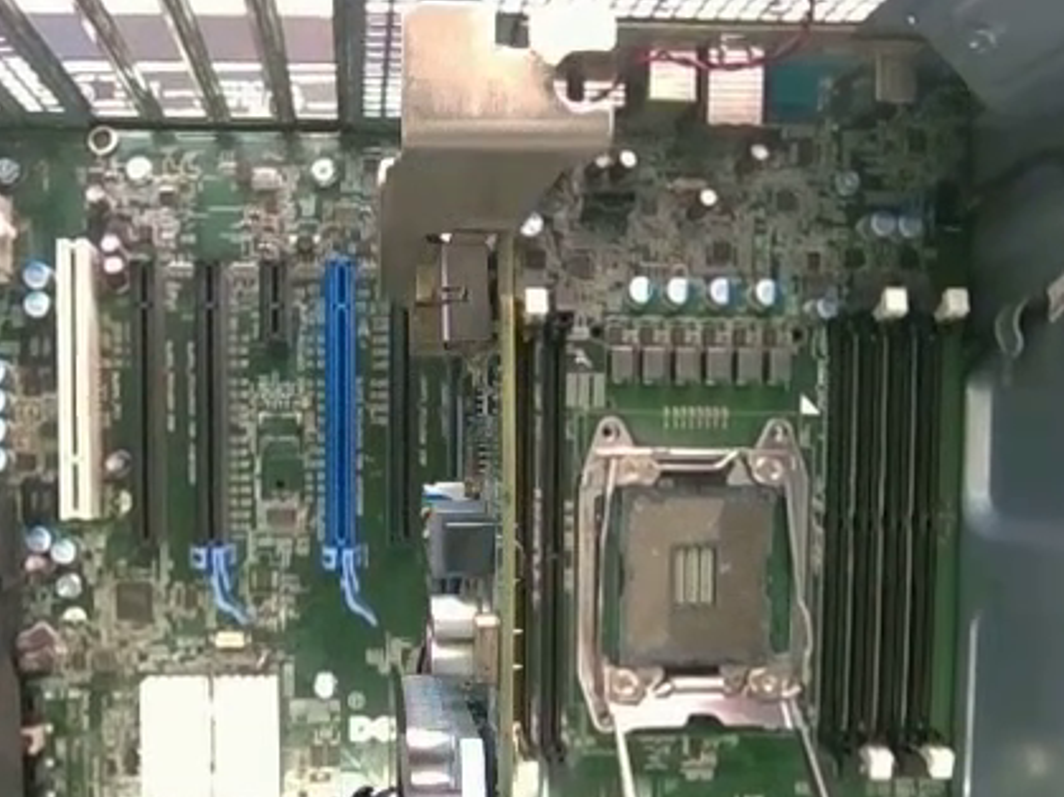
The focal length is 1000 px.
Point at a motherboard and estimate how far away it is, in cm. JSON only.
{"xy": [245, 465], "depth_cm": 32.2}
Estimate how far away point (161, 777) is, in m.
0.32
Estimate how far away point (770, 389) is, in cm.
32.7
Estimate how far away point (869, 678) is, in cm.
33.1
